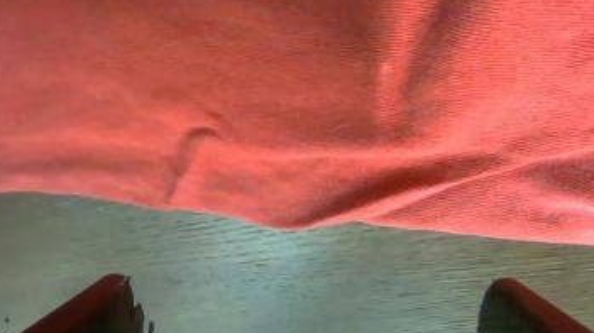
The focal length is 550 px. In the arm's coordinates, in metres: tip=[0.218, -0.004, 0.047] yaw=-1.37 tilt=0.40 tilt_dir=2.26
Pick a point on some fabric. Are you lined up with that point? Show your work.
Fabric: pixel (461, 17)
Going straight down, the gripper lands at: (390, 118)
Error right in the image ≈ 0.013 m
Error up in the image ≈ 0.030 m
Image right, in the arm's axes = (cos(yaw), sin(yaw)) = (cos(-1.37), sin(-1.37)) = (0.199, -0.980)
Image up, in the arm's axes = (-sin(yaw), cos(yaw)) = (0.980, 0.199)
Move = error right × image right + error up × image up = 0.013 × (0.199, -0.980) + 0.030 × (0.980, 0.199) = (0.032, -0.007) m
New position = tip + move = (0.218, -0.004) + (0.032, -0.007) = (0.250, -0.011) m
Length of the move = √(0.032² + (-0.007)²) = 0.033 m
Lined up (within 0.02 m)? 0.033 ≥ 0.02, so no
